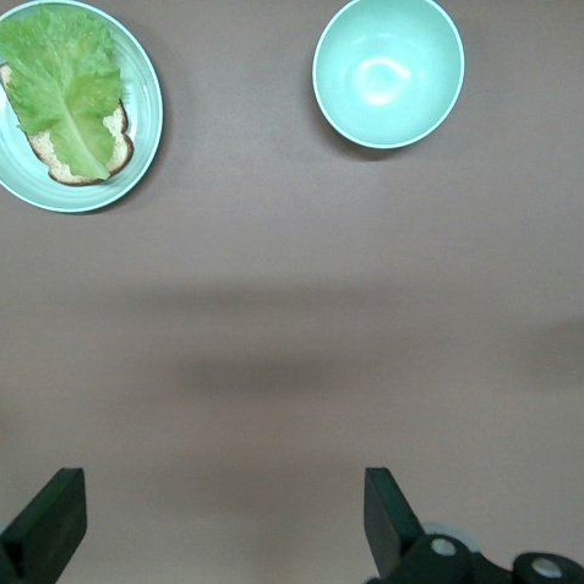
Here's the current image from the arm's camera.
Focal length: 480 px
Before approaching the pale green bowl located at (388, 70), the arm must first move 14.0 cm to the right and 25.9 cm up.
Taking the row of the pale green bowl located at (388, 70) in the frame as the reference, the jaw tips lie below it.
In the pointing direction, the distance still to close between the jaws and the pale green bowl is 32.1 cm.
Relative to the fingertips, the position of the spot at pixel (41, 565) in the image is lower.
